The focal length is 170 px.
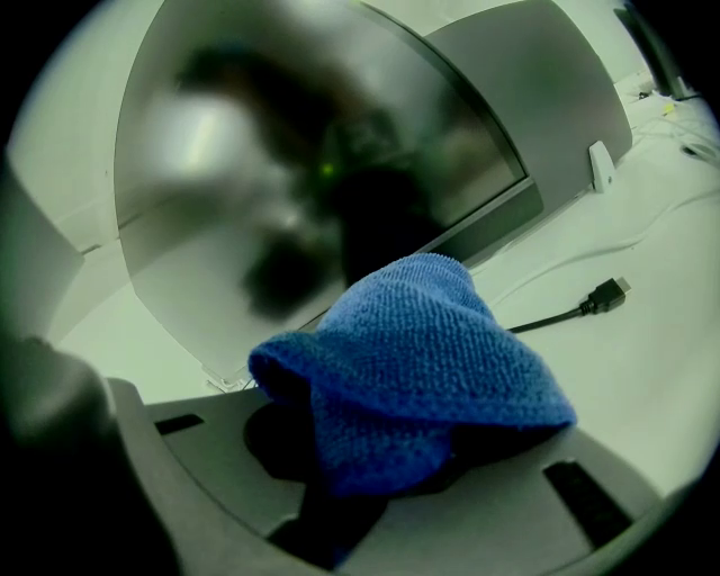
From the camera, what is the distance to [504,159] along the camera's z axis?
5.11 inches
